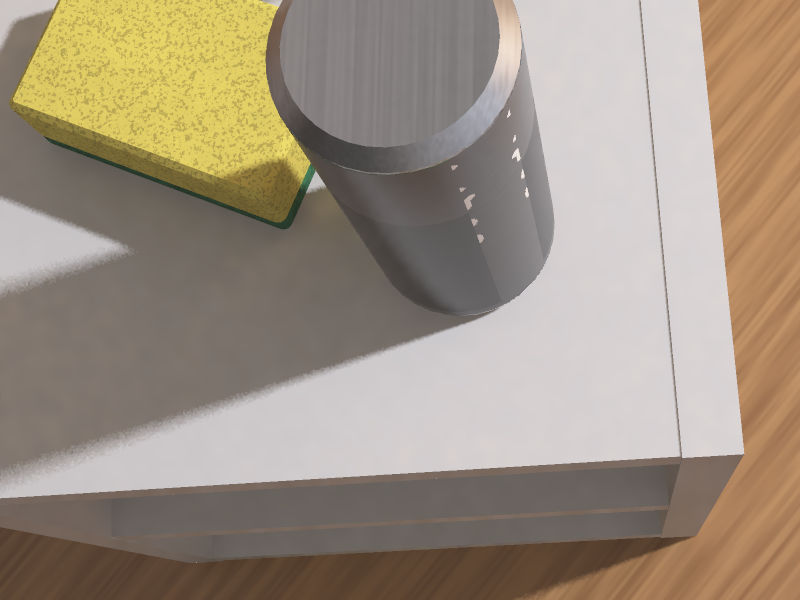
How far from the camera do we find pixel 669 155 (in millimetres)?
406

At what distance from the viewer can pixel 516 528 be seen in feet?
2.178

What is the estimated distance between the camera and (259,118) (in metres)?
0.396

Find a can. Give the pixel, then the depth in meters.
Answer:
[422,139], 0.276 meters

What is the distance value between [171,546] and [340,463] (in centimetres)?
24.6

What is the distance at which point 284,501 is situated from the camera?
21.36 inches

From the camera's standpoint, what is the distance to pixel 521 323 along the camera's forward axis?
402 millimetres

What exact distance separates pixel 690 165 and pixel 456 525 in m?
0.307

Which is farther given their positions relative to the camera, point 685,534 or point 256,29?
point 685,534

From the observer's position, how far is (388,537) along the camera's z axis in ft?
2.206

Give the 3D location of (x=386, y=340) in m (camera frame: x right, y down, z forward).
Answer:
(-0.004, 0.012, 0.407)

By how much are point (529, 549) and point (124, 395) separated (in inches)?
12.30

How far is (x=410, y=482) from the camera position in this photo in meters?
0.536

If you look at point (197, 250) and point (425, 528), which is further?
point (425, 528)

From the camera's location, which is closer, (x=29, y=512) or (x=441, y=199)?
(x=441, y=199)

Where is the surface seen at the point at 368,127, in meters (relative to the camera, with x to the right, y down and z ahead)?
(-0.006, -0.034, 0.279)

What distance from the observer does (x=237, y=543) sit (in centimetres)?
68.3

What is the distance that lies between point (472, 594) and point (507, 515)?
157 mm
